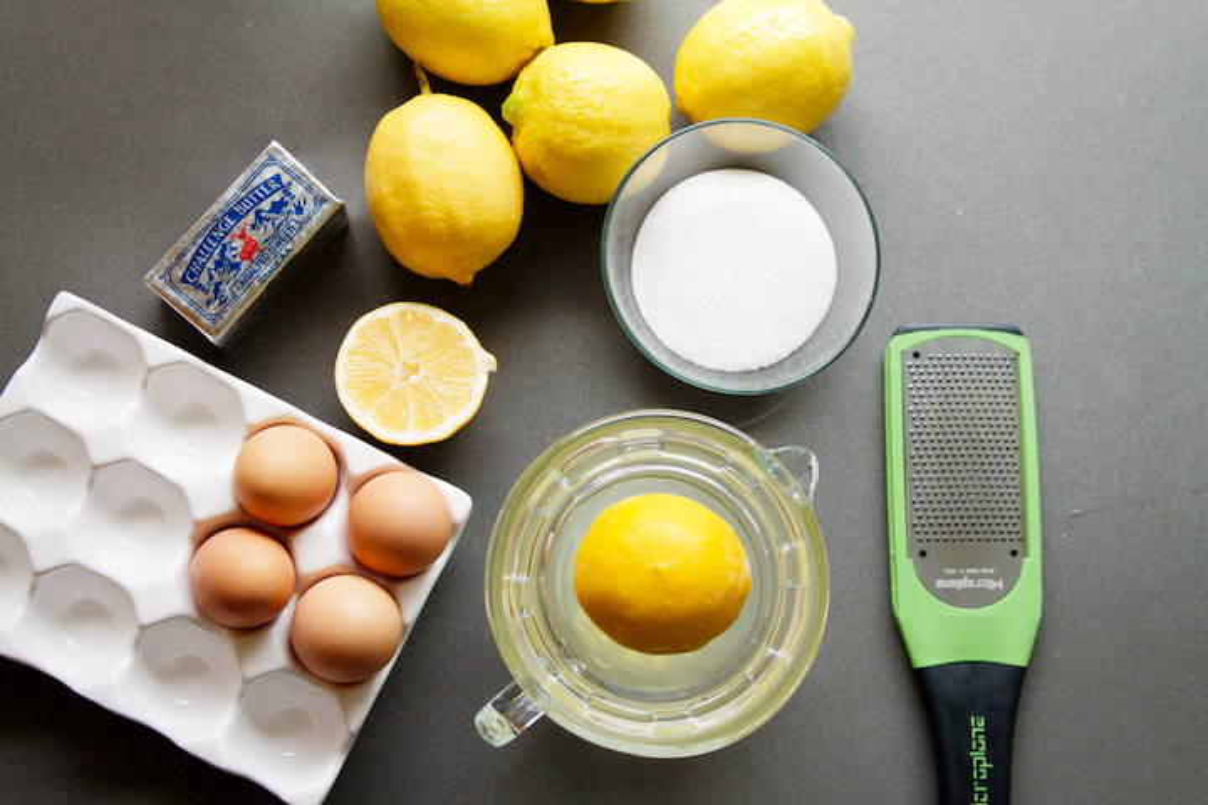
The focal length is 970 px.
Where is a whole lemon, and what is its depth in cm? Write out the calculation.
Location: (443, 186)
Opposite edges: (420, 94), (467, 284)
Apparent size = sqrt((467 - 420)**2 + (284 - 94)**2) = 196 px
True size ~ 8.2 cm
Depth = focal length * true size / apparent size = 970 * 8.2 / 196 = 40.6 cm
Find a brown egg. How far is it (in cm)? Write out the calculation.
Location: (346, 628)
Opposite edges: (291, 641), (401, 616)
Apparent size = sqrt((401 - 291)**2 + (641 - 616)**2) = 113 px
True size ~ 4.6 cm
Depth = focal length * true size / apparent size = 970 * 4.6 / 113 = 39.5 cm
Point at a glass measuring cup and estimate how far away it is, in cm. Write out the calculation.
Location: (613, 669)
Opposite edges: (499, 743), (794, 448)
Apparent size = sqrt((794 - 499)**2 + (743 - 448)**2) = 417 px
True size ~ 17.1 cm
Depth = focal length * true size / apparent size = 970 * 17.1 / 417 = 39.8 cm
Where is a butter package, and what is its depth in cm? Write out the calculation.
Location: (247, 245)
Opposite edges: (182, 314), (312, 176)
Apparent size = sqrt((312 - 182)**2 + (314 - 176)**2) = 190 px
True size ~ 8.4 cm
Depth = focal length * true size / apparent size = 970 * 8.4 / 190 = 42.9 cm
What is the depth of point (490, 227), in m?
0.407
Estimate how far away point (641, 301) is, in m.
0.437
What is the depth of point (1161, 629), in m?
0.457
